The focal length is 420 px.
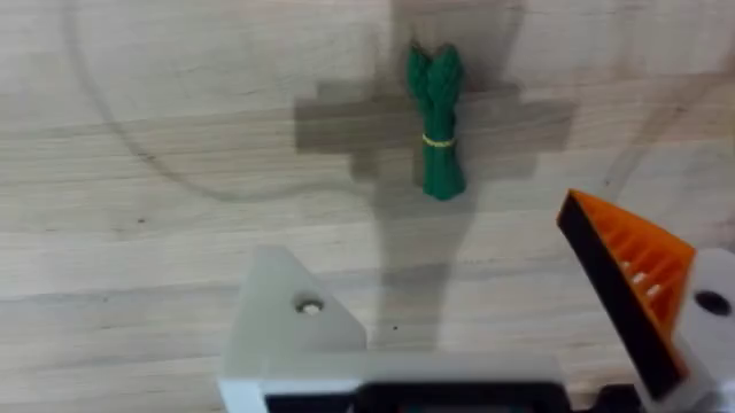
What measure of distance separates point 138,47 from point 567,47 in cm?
25.9

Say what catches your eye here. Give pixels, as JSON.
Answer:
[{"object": "bare white holder", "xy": [286, 333]}]

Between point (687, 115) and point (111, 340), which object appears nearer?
point (687, 115)

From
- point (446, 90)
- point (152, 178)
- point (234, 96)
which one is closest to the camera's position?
point (446, 90)

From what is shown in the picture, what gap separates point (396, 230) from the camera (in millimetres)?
304

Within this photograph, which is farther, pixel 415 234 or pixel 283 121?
pixel 415 234

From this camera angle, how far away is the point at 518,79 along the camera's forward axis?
0.26 meters

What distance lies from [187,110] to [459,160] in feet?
0.59

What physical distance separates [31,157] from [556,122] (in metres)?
0.35

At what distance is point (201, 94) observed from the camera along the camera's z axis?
0.858 ft

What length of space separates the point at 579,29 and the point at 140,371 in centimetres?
41.7

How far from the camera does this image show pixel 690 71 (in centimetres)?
26.1

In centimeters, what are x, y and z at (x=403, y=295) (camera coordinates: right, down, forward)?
(3.1, 6.7, 33.0)

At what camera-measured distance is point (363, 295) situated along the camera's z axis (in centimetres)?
32.9

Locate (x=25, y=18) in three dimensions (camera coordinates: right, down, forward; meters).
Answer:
(-0.197, -0.112, 0.243)

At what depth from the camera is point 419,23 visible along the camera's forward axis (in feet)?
0.81

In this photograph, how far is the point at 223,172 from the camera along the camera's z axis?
0.28 meters

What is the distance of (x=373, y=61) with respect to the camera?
25.5 centimetres
